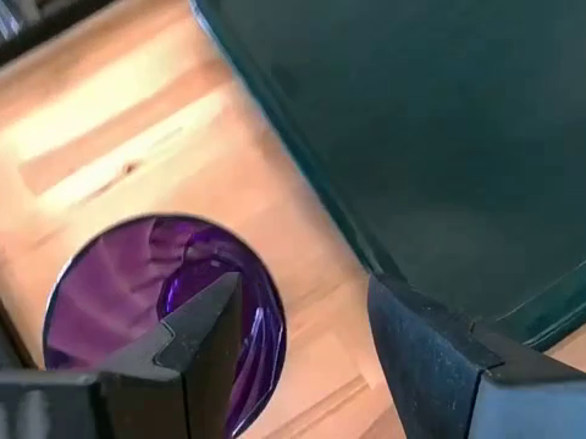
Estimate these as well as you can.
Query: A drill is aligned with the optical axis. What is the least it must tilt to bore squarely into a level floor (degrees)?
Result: 7 deg
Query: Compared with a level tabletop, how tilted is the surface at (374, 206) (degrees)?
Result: 1 deg
